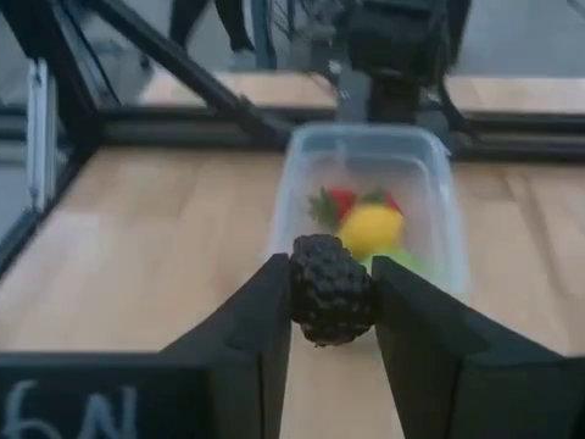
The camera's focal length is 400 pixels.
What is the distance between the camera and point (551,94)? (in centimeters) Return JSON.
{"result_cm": 52.7}

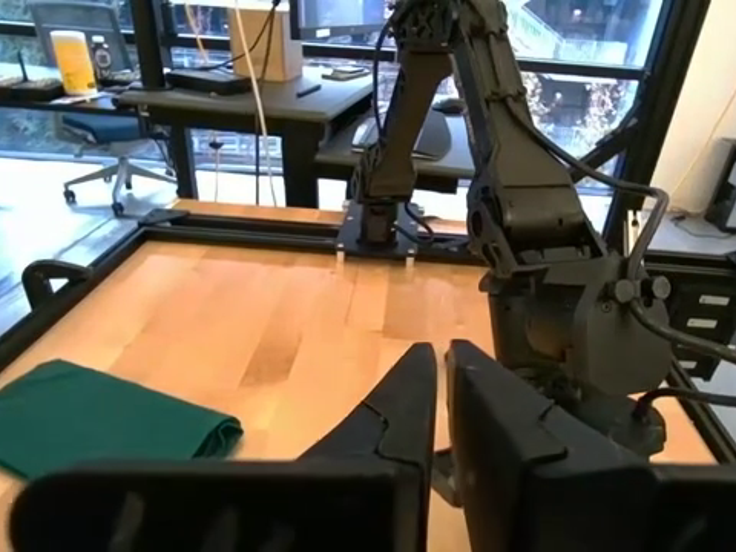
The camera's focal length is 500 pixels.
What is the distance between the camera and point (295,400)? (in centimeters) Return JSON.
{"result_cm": 50.9}

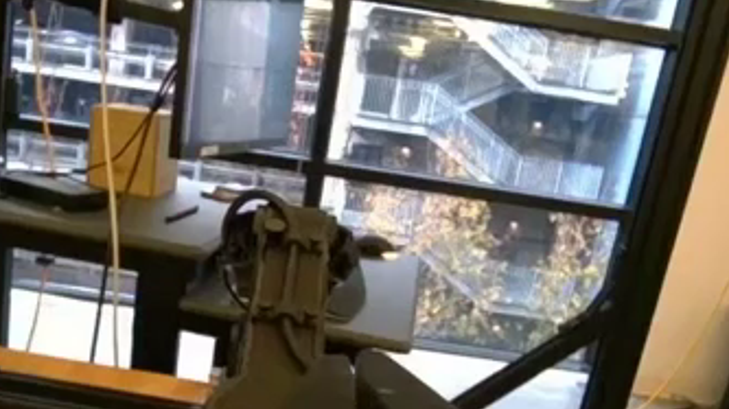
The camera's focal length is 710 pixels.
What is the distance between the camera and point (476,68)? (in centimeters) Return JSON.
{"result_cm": 338.8}

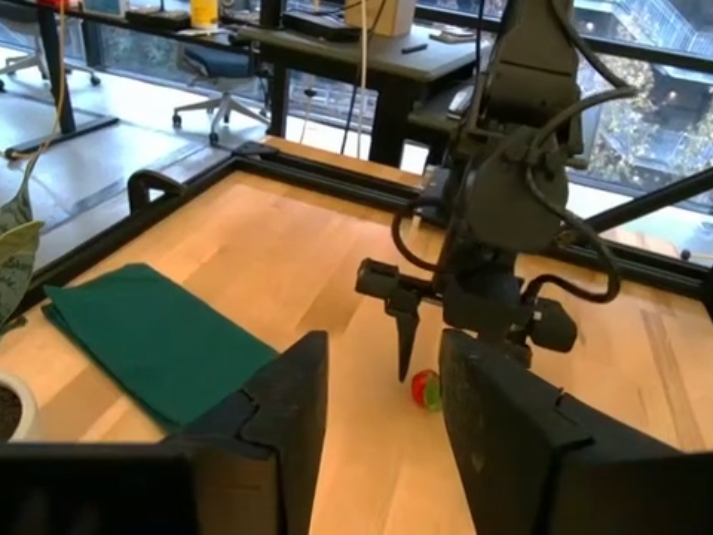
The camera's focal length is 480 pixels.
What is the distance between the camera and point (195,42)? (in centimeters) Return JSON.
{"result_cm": 191.7}

